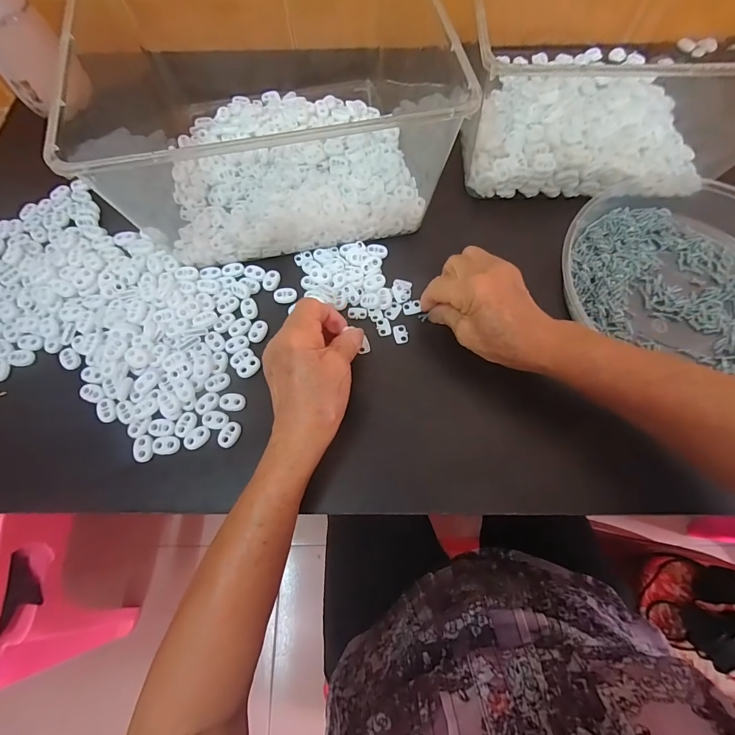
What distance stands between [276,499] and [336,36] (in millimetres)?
569

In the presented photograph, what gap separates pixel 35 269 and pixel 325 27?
45.2cm

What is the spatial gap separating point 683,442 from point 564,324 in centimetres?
11.5

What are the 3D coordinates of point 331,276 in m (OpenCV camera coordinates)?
(-0.035, -0.089, 0.365)

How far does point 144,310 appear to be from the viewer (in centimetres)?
35.1

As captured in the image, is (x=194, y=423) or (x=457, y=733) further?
(x=194, y=423)

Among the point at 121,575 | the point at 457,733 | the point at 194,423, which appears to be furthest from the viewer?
the point at 121,575

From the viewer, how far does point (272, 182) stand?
1.327 feet

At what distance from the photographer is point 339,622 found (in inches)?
18.81

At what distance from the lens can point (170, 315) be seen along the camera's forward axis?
0.351 metres

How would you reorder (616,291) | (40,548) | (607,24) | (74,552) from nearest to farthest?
(616,291)
(607,24)
(40,548)
(74,552)

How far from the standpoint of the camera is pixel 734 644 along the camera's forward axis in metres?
0.458

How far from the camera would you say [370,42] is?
18.01 inches

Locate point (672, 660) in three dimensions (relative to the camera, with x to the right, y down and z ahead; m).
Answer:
(0.191, 0.184, 0.233)

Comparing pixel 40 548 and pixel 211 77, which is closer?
pixel 211 77

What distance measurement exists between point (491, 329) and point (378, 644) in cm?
32.6

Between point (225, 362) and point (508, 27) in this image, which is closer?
point (225, 362)

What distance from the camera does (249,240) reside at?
0.375m

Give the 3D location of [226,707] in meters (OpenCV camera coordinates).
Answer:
(-0.090, 0.217, 0.236)

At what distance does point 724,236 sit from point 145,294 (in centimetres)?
58.6

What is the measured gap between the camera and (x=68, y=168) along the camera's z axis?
0.242m

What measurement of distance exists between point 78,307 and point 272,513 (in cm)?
29.0

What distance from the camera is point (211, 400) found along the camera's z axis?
33.0cm
